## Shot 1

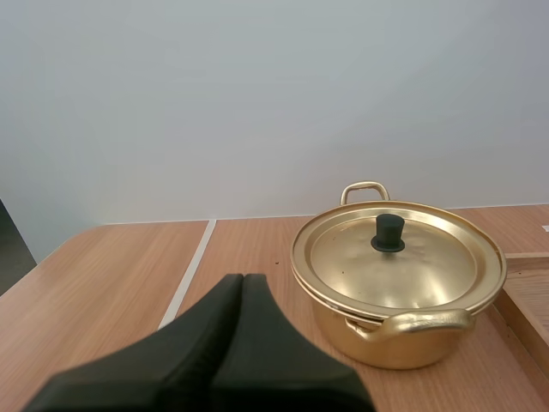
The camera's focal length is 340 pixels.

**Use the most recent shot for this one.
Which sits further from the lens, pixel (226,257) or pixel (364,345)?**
pixel (226,257)

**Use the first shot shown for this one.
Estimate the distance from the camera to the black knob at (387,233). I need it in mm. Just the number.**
267

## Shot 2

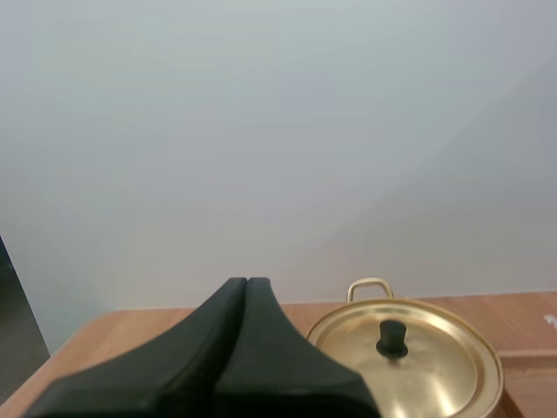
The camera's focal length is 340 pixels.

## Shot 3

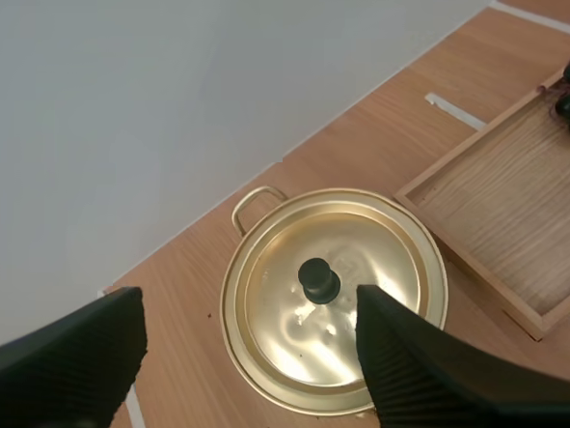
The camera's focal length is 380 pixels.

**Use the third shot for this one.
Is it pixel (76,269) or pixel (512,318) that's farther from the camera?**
pixel (76,269)

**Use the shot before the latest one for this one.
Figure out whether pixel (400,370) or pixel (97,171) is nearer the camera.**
pixel (400,370)

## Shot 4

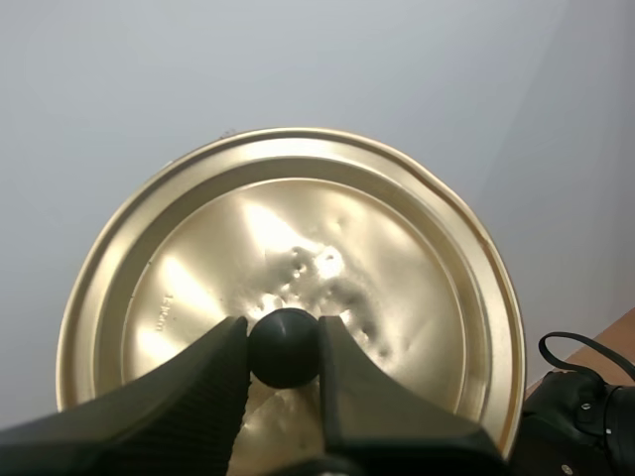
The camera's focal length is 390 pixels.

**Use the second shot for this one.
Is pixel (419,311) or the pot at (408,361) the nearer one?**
pot at (408,361)

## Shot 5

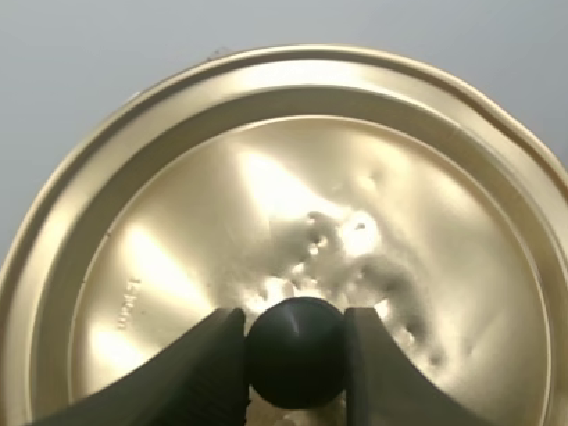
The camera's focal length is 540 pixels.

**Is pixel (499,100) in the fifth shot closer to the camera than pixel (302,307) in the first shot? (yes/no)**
No

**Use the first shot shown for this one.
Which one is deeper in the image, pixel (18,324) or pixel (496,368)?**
pixel (18,324)

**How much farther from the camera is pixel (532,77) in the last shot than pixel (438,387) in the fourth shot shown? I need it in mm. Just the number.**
319

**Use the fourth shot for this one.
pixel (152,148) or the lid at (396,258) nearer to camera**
lid at (396,258)

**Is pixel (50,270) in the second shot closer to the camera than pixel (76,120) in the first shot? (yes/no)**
No

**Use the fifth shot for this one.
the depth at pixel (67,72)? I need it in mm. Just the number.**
382

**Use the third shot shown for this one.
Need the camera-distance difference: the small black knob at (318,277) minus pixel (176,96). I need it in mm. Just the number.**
-84

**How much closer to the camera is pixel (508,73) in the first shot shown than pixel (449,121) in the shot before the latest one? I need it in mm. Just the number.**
80

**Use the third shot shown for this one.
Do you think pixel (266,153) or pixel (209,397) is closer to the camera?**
pixel (209,397)

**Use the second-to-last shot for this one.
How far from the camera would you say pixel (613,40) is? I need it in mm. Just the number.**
533

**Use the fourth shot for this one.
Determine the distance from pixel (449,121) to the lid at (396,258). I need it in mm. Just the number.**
381

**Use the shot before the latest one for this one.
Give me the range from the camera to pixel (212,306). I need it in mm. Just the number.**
151

